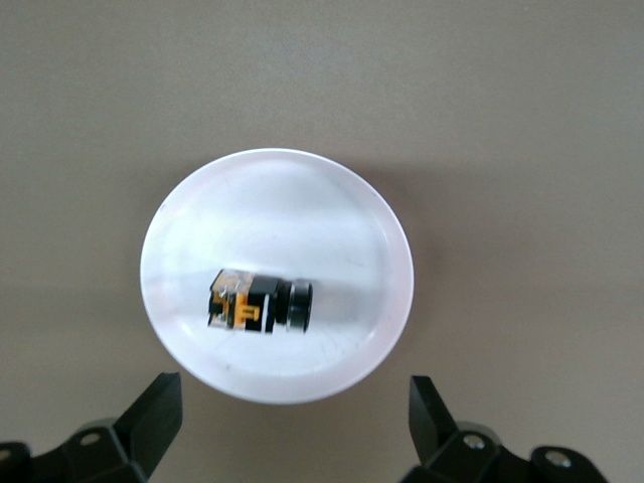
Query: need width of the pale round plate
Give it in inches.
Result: 7.2 inches
